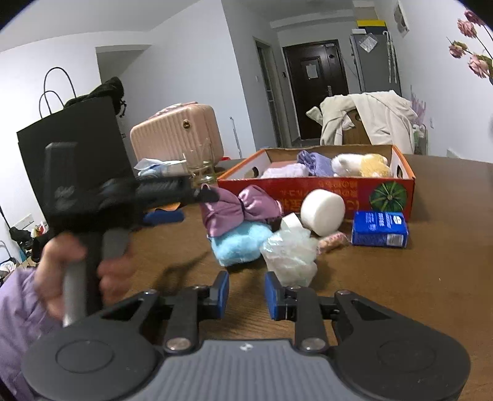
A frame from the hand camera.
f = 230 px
- the light blue cloth at (240, 244) real width (cm): 4.8
- the light blue cloth at (240, 244) end-to-end length (cm): 7.9
- larger camera distance the lilac cloth at (319, 164) or the box at (362, 194): lilac cloth
